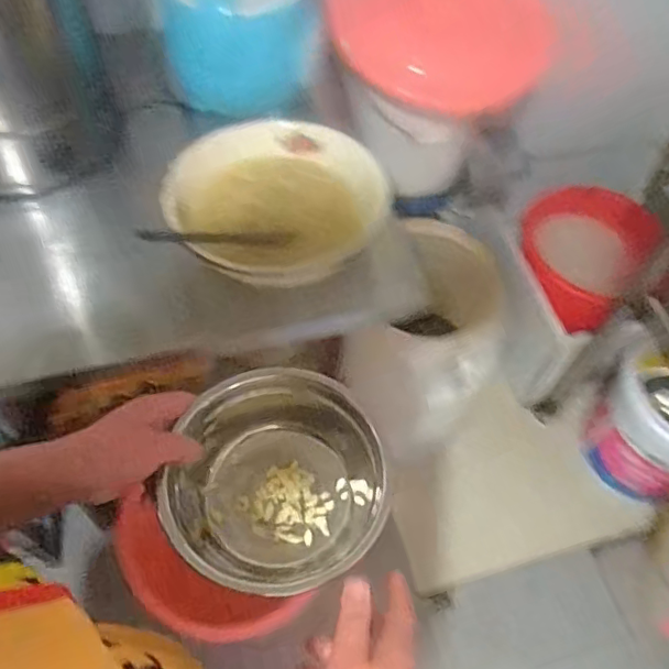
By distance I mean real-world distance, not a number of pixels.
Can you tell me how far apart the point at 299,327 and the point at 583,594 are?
1.080 meters

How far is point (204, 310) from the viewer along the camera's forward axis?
0.791 metres

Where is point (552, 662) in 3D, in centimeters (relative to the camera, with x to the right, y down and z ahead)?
(51.1, 76.8, 143.7)

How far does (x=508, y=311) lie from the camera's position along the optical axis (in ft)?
5.307

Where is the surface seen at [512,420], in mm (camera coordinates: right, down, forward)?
(463, 225, 1601)

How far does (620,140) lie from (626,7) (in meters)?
0.343

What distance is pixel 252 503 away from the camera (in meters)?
0.560

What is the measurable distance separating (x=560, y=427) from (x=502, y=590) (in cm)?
43.6

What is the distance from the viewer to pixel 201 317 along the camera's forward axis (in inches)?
31.44

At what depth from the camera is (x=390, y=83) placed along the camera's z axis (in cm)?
104.2

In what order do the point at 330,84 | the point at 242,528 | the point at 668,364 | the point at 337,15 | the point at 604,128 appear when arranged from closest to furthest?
the point at 242,528, the point at 337,15, the point at 330,84, the point at 668,364, the point at 604,128

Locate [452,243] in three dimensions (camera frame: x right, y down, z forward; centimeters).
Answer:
(26.1, -20.0, 135.4)

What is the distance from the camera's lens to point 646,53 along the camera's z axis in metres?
1.535

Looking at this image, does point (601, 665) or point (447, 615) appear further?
point (447, 615)

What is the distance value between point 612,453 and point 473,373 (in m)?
0.428

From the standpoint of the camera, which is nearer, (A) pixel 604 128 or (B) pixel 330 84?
(B) pixel 330 84

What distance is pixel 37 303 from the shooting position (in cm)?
80.6

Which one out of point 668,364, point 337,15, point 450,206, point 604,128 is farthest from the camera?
point 604,128

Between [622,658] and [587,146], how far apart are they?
127.1 cm

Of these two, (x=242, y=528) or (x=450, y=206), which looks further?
(x=450, y=206)

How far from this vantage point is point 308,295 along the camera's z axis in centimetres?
79.3

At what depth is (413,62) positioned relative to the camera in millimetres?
1051

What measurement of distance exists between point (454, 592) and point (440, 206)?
984 millimetres
